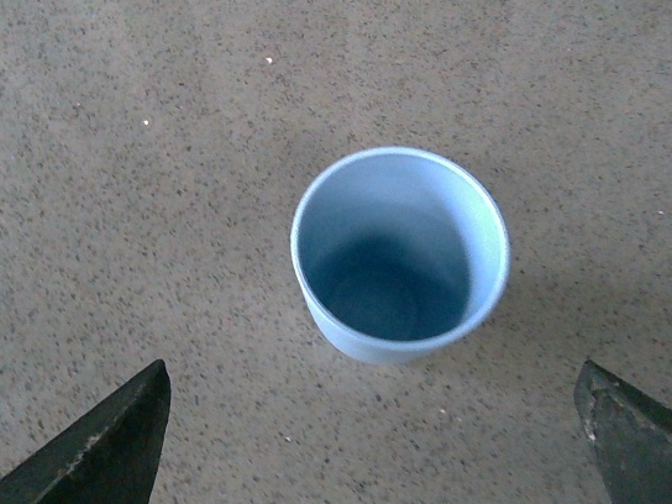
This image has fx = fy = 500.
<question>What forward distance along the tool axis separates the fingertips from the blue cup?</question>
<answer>15 cm</answer>
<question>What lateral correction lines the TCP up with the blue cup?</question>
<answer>Right: 3 cm</answer>
